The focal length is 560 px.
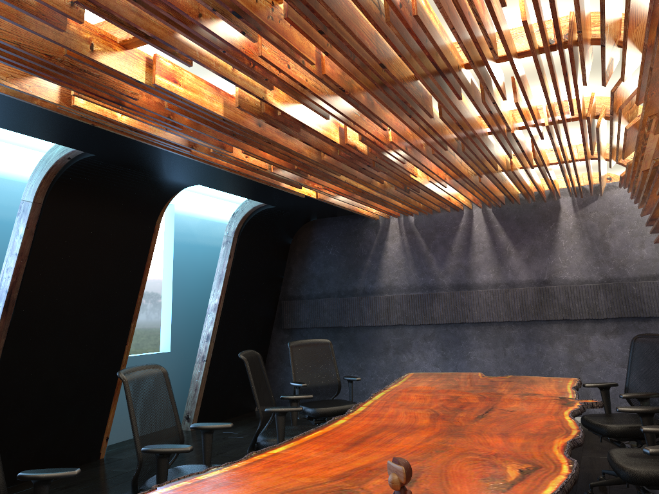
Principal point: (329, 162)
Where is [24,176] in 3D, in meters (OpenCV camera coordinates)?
(-3.60, 0.17, 6.67)

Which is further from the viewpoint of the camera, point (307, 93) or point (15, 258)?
point (15, 258)

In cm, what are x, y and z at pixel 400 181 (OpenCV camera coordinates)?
(80, 22, 634)

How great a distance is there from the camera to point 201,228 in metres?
9.52

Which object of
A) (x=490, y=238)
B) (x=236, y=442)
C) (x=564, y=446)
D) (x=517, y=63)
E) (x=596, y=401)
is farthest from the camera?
(x=490, y=238)

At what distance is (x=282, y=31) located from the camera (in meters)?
2.96

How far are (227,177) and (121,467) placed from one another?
10.8 ft

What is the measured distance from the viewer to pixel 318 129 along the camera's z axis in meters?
4.51

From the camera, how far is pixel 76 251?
586cm

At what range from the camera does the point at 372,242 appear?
9087 mm

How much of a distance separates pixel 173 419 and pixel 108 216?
2.98 metres

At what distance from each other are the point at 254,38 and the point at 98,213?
3.90 m

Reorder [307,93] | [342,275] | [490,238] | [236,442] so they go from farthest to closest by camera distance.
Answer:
1. [342,275]
2. [490,238]
3. [236,442]
4. [307,93]

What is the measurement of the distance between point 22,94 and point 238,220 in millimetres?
4884

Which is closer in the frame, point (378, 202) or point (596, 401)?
point (596, 401)

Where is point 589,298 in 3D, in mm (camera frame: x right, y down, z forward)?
(3477, 1819, 7558)

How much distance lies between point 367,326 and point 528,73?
5100 mm

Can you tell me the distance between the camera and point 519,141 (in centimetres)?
502

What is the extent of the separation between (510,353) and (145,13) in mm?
6962

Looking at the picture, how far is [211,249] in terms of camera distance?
968cm

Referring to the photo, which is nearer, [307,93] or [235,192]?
[307,93]

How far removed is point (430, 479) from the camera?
2.35m

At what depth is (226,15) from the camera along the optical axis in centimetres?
275
